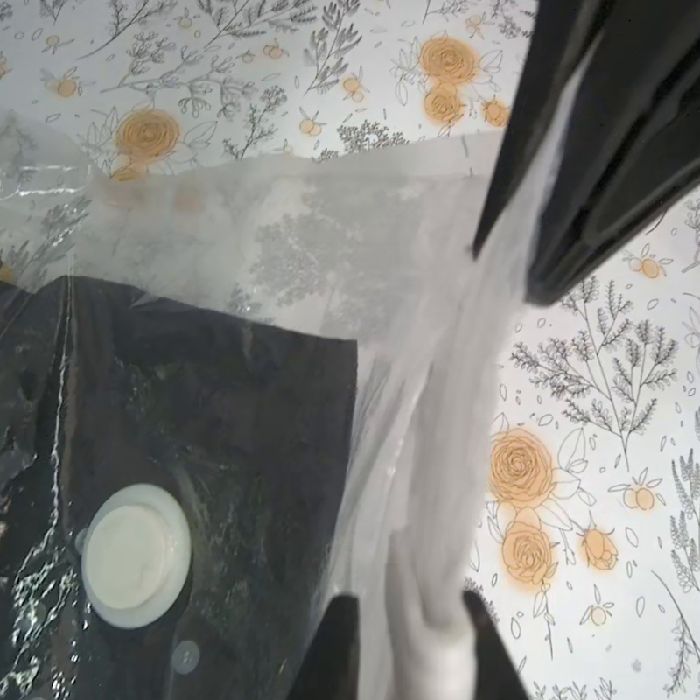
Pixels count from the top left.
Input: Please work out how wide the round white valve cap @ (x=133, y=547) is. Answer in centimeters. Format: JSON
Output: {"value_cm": 4.5}
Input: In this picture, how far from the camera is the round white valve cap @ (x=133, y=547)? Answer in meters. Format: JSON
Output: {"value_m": 0.253}
